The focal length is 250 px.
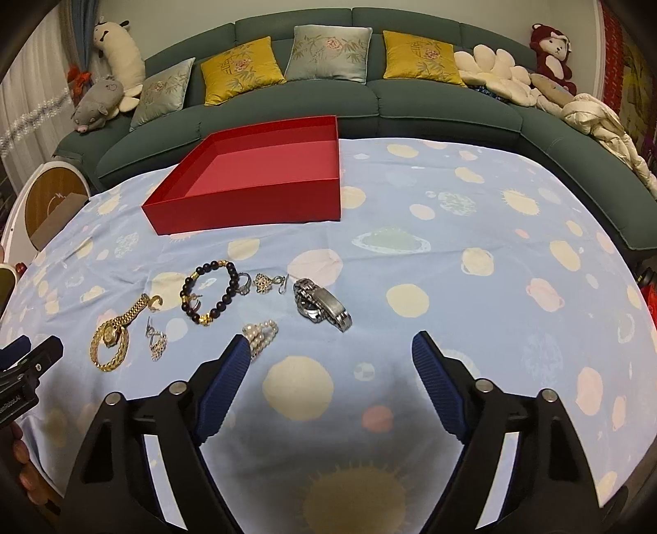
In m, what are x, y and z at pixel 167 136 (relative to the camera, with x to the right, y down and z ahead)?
(-0.688, -0.555, 0.810)

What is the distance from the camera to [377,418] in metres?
0.135

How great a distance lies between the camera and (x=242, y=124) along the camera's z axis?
0.812 meters

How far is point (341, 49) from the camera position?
0.890 metres

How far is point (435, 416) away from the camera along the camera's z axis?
0.131m

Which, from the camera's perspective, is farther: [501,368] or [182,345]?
[182,345]

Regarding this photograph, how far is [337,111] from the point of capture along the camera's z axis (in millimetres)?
791

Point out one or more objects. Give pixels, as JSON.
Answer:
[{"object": "pearl bracelet", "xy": [260, 335]}]

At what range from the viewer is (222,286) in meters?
0.213

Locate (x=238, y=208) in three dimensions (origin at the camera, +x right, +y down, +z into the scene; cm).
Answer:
(-9.4, -6.0, 24.7)

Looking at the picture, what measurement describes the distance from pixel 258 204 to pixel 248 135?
0.246 meters

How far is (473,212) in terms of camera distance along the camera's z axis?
0.260 meters

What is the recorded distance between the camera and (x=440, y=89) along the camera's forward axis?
0.803 metres

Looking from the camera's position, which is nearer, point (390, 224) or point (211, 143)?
point (390, 224)

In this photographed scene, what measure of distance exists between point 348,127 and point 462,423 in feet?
3.155

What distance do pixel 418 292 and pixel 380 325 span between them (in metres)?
0.044

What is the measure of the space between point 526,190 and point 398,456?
1.300 ft

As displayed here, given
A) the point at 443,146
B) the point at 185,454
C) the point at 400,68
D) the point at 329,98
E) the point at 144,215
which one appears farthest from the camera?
the point at 400,68
